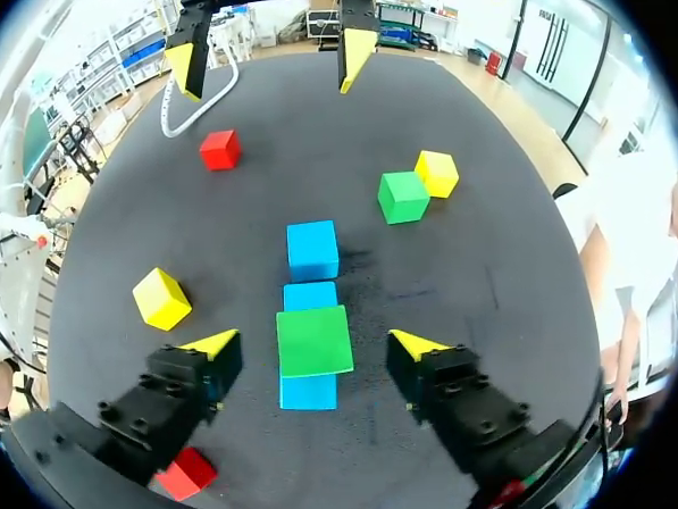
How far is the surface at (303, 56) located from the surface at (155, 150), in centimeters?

approx 35.7 centimeters

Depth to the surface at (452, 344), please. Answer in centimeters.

It's about 15.0 centimeters away.

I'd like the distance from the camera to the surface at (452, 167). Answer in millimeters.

The surface at (452, 167) sits about 186 millimeters away.

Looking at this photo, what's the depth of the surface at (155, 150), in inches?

I'd say 9.3 inches.

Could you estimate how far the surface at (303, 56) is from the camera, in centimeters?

Close to 37.4 centimeters.

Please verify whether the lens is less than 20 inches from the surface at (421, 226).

Yes

